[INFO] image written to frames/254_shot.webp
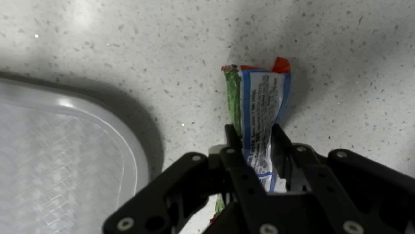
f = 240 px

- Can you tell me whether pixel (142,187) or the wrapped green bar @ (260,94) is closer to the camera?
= wrapped green bar @ (260,94)
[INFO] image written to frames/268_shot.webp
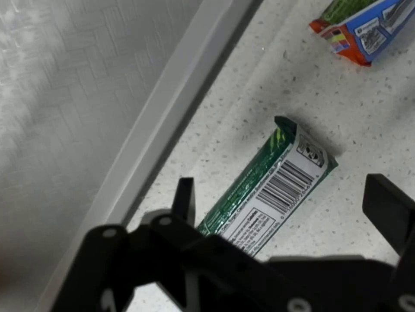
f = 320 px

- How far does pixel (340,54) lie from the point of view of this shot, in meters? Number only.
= 0.183
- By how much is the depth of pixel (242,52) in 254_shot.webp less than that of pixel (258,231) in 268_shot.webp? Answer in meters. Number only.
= 0.047
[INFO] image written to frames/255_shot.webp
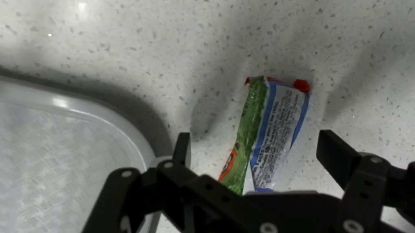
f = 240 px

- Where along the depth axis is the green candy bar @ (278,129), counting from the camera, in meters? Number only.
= 0.151
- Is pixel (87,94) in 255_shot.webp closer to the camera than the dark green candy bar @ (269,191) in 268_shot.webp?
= yes
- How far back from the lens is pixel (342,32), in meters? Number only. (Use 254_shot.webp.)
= 0.168
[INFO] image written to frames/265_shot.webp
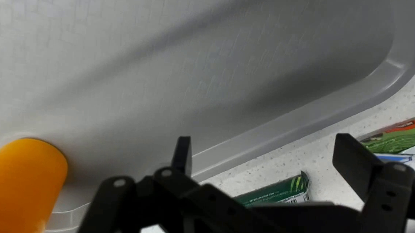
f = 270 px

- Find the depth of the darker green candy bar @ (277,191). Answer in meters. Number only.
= 0.271
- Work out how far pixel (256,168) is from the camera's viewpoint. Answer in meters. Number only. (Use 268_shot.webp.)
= 0.199
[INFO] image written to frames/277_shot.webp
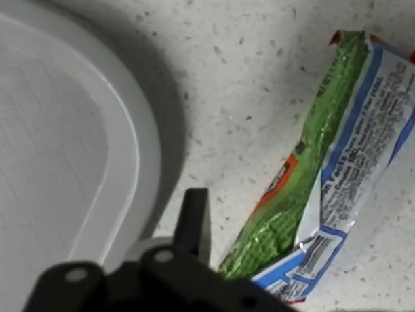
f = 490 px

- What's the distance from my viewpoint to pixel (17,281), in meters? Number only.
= 0.215
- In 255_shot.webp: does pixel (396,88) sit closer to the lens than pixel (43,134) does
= no
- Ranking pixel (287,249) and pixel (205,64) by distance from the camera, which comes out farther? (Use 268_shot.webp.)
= pixel (287,249)
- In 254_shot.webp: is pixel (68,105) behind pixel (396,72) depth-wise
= no
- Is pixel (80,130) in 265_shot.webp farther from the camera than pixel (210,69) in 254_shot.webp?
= yes
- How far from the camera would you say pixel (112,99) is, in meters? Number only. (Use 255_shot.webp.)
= 0.156
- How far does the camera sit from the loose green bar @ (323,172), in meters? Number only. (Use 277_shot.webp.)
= 0.181
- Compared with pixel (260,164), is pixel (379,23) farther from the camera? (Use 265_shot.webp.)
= no
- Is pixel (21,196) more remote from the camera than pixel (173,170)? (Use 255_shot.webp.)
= yes
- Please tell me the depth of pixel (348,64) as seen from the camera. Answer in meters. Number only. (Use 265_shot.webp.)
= 0.220
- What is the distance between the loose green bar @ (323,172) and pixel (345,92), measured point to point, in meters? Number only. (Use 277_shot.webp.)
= 0.031
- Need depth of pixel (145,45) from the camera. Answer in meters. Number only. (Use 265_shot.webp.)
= 0.203
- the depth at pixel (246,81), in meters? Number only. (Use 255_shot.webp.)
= 0.162
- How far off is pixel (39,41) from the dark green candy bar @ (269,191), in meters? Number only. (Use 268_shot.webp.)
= 0.155
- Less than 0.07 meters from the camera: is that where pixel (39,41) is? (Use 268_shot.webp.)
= no
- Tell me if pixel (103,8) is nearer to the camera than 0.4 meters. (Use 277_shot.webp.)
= yes
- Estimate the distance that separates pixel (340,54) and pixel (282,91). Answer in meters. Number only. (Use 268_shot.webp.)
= 0.040
